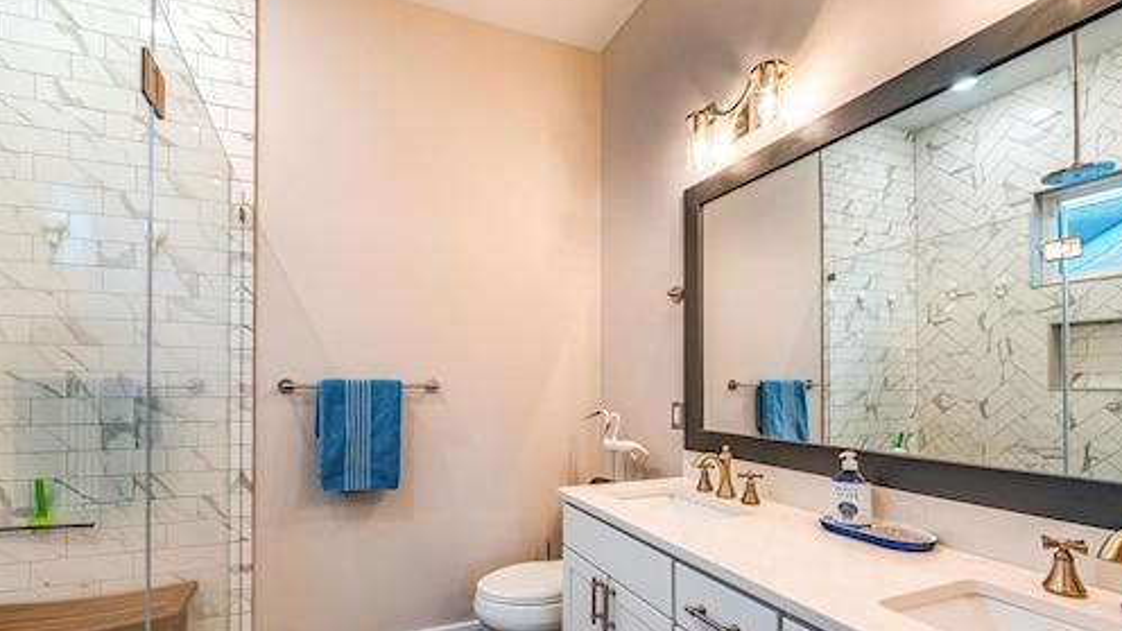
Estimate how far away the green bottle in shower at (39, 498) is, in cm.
151.1
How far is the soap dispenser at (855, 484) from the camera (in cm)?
123.4
